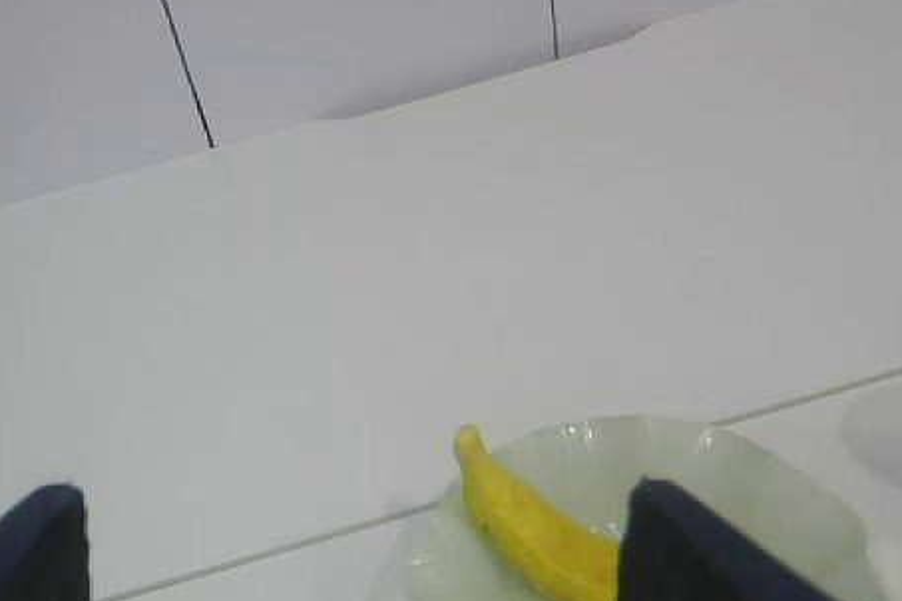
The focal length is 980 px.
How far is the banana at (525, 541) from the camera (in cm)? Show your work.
True size ≈ 3.7 cm
Opposite edges: (509, 562), (553, 508)
Apparent size = √((553 - 509)² + (562 - 508)²) = 70 px
Depth = focal length · true size / apparent size = 980 · 3.7 / 70 = 51.8 cm
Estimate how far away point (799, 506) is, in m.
0.492
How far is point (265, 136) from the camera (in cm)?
110.4
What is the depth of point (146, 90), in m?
1.060
